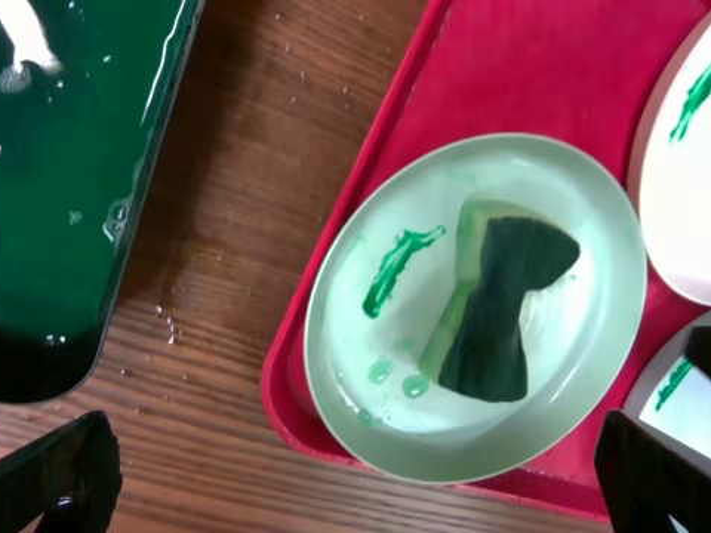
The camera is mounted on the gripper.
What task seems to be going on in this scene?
Dishes appear to be getting washed.
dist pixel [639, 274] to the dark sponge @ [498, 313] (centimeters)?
approx 9.1 centimeters
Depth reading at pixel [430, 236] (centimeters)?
Roughly 23.6 centimeters from the viewpoint.
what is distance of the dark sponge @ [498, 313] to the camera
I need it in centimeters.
It's about 22.3 centimeters away.
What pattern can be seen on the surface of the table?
The table has a streaky wood grain pattern.
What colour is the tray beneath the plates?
The tray is a pinkish red.
